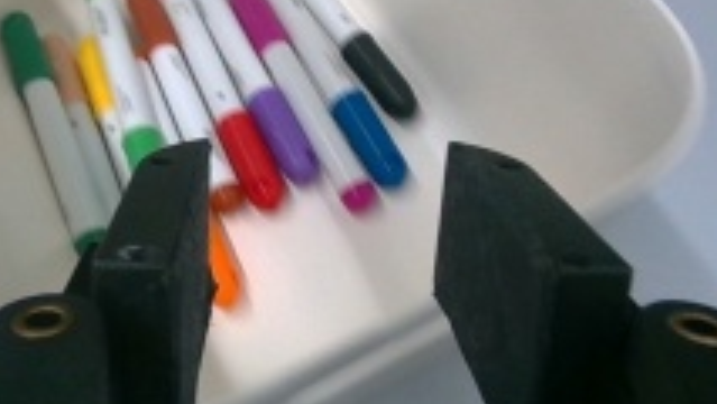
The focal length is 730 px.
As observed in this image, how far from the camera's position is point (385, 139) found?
12.49 inches

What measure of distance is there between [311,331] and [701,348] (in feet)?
0.78

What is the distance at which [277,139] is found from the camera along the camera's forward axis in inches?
12.34

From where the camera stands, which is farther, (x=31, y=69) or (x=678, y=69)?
(x=31, y=69)

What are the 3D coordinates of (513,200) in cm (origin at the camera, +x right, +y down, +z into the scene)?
(1.7, 0.0, 8.7)

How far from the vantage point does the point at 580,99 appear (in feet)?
0.81

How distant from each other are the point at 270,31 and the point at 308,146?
6.2 centimetres

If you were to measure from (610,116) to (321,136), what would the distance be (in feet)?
0.41

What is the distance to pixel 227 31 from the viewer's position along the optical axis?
1.125 ft

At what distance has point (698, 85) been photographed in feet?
0.60

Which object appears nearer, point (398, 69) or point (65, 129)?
point (65, 129)

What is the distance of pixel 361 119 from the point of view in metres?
0.32

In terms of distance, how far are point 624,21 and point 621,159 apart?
0.142ft

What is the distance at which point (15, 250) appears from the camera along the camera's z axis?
0.636 feet

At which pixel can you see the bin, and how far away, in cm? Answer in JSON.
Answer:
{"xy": [523, 31], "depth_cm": 26.1}

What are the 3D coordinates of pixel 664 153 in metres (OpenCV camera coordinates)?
(0.068, -0.011, 0.174)

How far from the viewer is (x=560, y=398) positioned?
0.08 meters

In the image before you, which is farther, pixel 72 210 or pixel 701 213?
pixel 701 213
